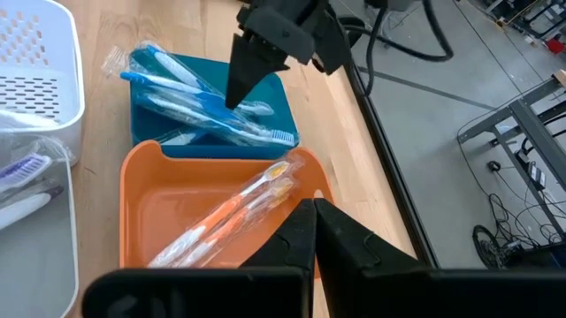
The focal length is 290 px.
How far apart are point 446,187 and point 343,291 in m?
2.30

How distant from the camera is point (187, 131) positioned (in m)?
0.34

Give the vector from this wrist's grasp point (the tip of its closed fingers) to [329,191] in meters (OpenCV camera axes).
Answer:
(0.040, 0.016, 0.213)

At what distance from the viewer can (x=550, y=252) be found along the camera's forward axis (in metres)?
1.70

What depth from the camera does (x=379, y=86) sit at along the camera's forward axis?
7.827 feet

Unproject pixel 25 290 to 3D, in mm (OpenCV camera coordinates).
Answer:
(-208, 104, 227)

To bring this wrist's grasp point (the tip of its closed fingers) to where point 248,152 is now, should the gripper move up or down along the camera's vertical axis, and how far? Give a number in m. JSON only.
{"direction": "up", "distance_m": 0.028}

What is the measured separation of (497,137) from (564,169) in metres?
0.62

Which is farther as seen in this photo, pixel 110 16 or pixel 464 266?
pixel 464 266

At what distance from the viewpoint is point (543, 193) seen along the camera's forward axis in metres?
2.14

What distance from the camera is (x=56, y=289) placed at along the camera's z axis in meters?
0.23

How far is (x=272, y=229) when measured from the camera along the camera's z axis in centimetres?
34.6

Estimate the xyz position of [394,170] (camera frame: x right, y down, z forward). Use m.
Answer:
(0.191, 0.017, 0.491)

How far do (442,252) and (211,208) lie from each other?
177.7 cm

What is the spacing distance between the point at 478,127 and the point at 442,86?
677 mm

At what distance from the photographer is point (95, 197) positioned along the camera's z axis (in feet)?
0.93

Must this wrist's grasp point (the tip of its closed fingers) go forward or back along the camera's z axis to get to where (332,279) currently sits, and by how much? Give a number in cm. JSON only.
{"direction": "back", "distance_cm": 3.1}

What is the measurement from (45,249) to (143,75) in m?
0.18

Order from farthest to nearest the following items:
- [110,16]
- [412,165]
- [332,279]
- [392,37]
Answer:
[392,37], [412,165], [110,16], [332,279]

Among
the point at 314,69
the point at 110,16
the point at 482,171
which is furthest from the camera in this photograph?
the point at 482,171

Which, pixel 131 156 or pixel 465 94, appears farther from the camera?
pixel 465 94

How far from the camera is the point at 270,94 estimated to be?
0.40 metres

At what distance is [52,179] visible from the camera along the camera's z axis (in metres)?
0.23

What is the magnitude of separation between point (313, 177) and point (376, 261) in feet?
0.91

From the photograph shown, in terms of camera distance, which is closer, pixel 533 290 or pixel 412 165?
pixel 533 290

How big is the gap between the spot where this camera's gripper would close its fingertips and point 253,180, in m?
0.21

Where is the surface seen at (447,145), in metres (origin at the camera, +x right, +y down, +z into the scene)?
(1.369, -0.131, 2.372)
